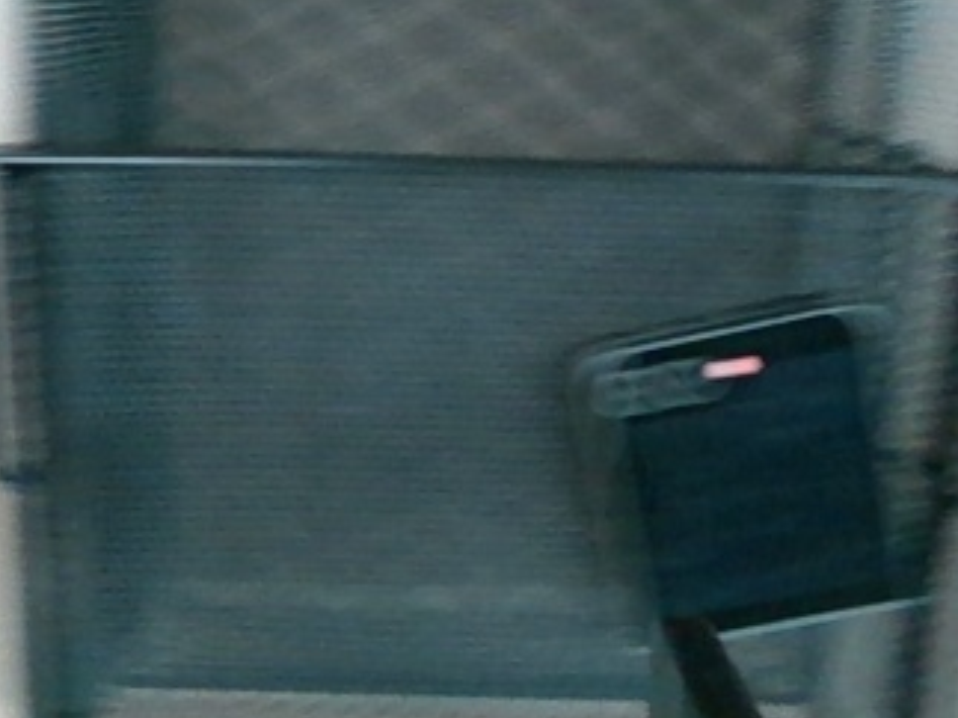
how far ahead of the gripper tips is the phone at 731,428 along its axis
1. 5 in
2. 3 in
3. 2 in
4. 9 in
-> 1. 5 in
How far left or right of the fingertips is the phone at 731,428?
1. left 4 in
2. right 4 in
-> 2. right 4 in
